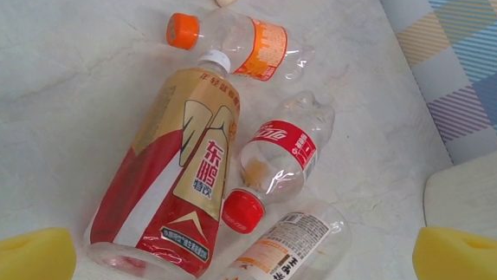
How far apart sideways are the gripper tips and the red-and-gold bottle at pixel <173, 177>, and in what direction?
Options: 1.6 in right | 1.6 in left
Answer:
1.6 in left
Distance of the red-and-gold bottle at pixel <173, 177> from the lens?
Options: 7.8 in | 4.5 in
Answer:
7.8 in
